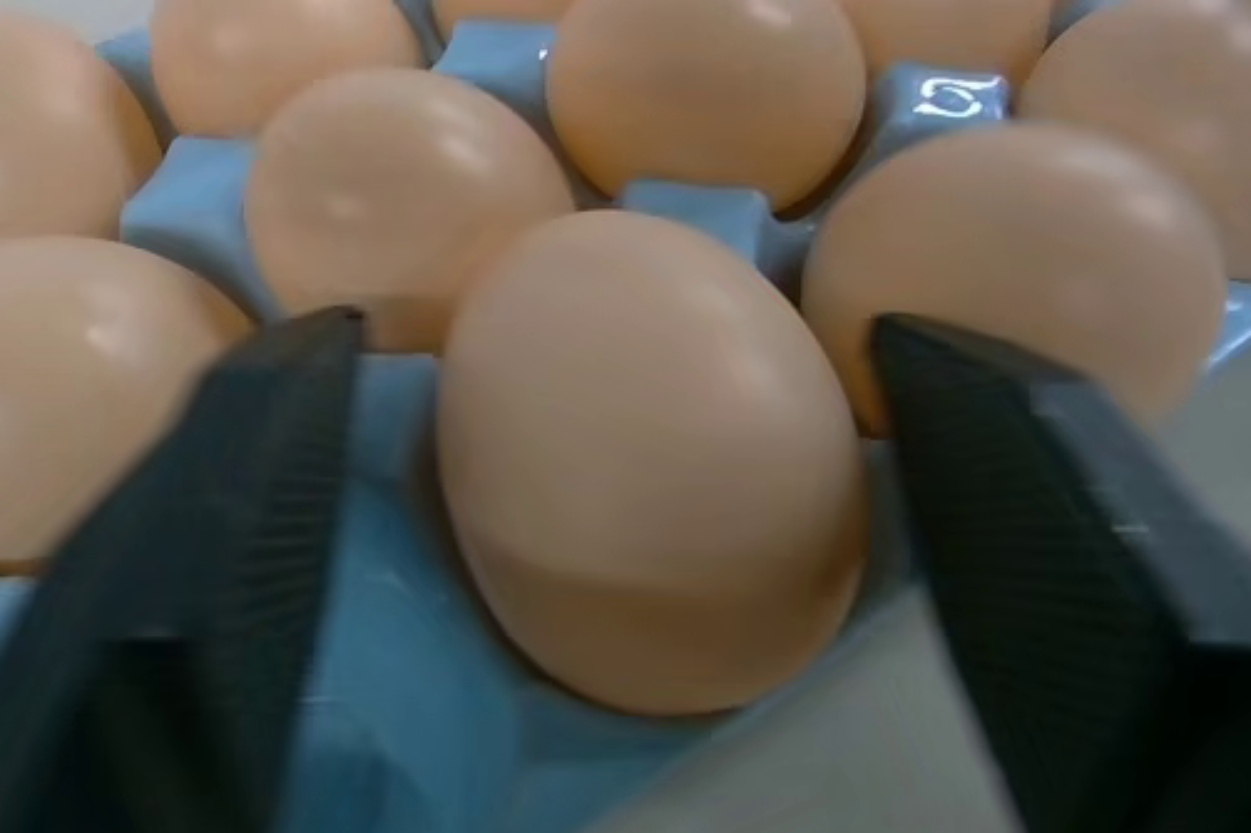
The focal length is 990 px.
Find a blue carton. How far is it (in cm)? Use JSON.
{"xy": [948, 100], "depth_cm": 13.3}
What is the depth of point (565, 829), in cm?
9.3
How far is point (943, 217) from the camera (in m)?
0.10
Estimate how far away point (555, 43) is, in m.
0.13
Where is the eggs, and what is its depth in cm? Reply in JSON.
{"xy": [652, 456], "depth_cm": 8.2}
